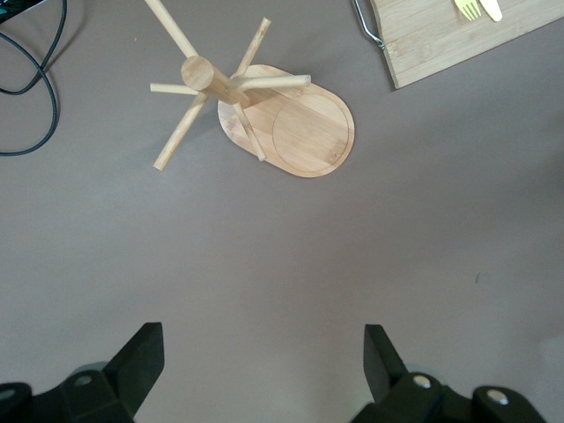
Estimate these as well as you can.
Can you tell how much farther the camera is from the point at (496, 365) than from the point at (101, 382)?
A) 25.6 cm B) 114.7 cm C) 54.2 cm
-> C)
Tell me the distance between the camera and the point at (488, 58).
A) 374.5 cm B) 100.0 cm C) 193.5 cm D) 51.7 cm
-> D)
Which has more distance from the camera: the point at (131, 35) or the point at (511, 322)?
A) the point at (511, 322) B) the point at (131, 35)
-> A)
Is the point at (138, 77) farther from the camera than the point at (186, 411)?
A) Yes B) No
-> B)
